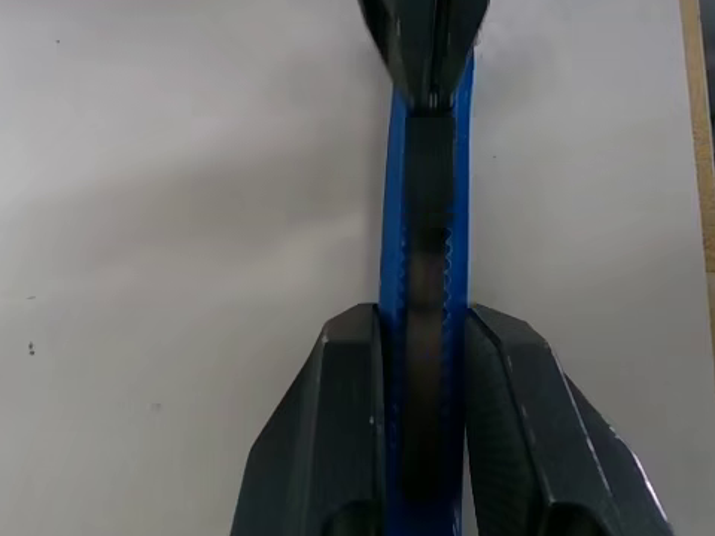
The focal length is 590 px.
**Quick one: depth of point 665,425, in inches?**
3.9 inches

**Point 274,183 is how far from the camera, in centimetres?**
11.3 centimetres

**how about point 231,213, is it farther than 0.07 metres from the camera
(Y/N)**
Y

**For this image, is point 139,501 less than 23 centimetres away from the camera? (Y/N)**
Y

